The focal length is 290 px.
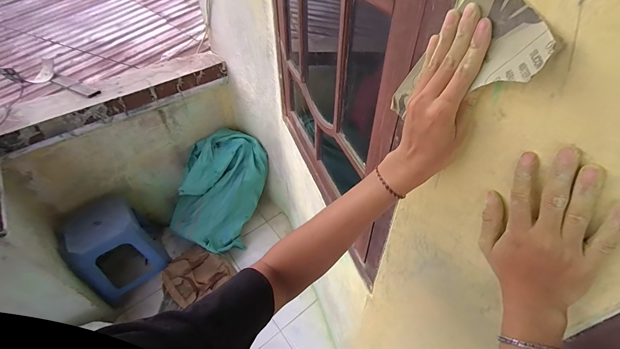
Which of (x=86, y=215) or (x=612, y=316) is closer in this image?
(x=612, y=316)

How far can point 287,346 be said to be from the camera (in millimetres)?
1394

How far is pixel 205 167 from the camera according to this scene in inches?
63.42

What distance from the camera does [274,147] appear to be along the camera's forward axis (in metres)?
1.637

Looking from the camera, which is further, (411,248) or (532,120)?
(411,248)

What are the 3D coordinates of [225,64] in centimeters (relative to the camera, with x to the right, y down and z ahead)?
(-45.5, -59.3, 156.3)

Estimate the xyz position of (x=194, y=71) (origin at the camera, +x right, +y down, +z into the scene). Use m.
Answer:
(-0.590, -0.524, 1.485)

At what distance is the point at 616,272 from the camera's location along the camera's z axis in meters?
0.269

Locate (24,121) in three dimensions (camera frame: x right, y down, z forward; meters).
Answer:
(-1.145, -0.211, 1.165)

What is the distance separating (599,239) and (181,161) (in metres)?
1.804

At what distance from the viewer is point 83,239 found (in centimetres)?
130.9

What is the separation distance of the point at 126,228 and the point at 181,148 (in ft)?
1.793

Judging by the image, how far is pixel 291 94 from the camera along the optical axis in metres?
1.062

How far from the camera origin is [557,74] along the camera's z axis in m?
0.239

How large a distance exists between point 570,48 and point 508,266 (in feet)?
0.704

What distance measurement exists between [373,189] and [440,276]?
0.792 feet

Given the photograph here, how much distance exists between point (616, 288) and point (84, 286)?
5.636 ft

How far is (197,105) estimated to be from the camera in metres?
1.605

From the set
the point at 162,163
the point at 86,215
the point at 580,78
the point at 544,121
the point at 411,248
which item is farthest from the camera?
the point at 162,163

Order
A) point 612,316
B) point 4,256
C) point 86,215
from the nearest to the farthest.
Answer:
1. point 612,316
2. point 4,256
3. point 86,215

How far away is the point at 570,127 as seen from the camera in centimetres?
24.8

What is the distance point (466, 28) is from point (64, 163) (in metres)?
1.657

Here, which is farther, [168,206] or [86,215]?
[168,206]
